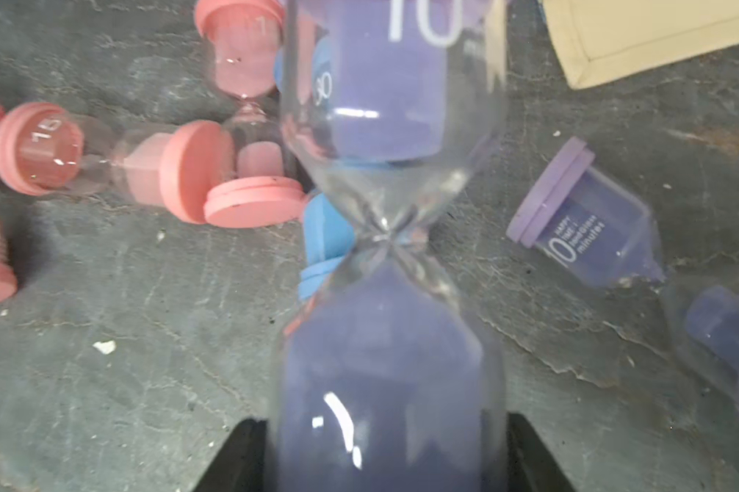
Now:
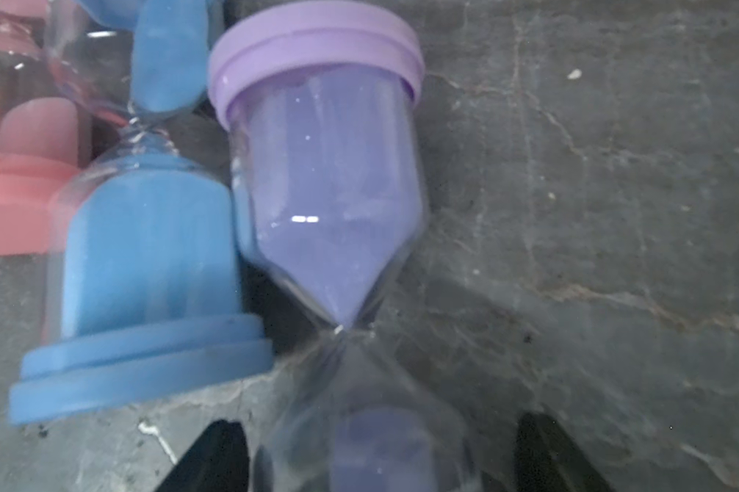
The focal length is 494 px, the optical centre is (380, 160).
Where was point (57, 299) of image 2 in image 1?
[306, 245]
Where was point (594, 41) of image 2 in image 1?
[568, 115]
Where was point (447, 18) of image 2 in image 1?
hidden
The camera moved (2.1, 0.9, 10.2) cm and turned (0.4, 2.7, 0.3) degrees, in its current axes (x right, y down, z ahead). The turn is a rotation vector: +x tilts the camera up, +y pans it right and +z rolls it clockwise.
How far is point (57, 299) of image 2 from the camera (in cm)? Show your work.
Same point in image 1: (306, 245)
Lens distortion: small, but non-square pixels can throw off triangulation
Depth ≈ 9.0 cm
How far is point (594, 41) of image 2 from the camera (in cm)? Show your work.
Same point in image 1: (568, 115)
Lens distortion: small, but non-square pixels can throw off triangulation
Depth ≈ 11.8 cm
